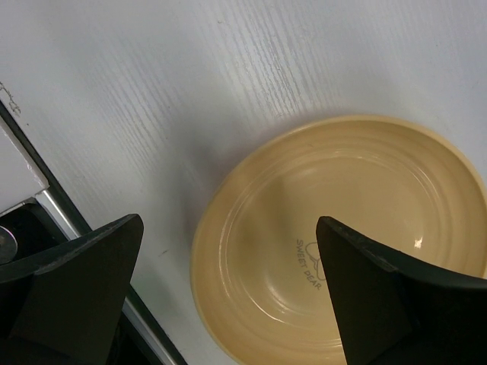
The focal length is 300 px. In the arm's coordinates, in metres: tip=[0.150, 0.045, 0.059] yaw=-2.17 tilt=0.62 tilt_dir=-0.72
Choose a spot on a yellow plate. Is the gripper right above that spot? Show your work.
Yellow plate: at (381, 174)
Spot straight below the gripper: (227, 199)
Error right in the picture ≈ 0.102 m
Error up in the picture ≈ 0.014 m
Picture right, in the arm's axes = (cos(yaw), sin(yaw)) = (cos(-2.17), sin(-2.17)) = (-0.564, -0.826)
Picture up, in the arm's axes = (-sin(yaw), cos(yaw)) = (0.826, -0.564)
Move = error right × picture right + error up × picture up = 0.102 × (-0.564, -0.826) + 0.014 × (0.826, -0.564) = (-0.046, -0.092) m
Goal = tip + move = (0.150, 0.045) + (-0.046, -0.092) = (0.104, -0.047) m
Distance to move = √((-0.046)² + (-0.092)²) = 0.103 m
Lined up (within 0.02 m)? 0.103 ≥ 0.02, so no
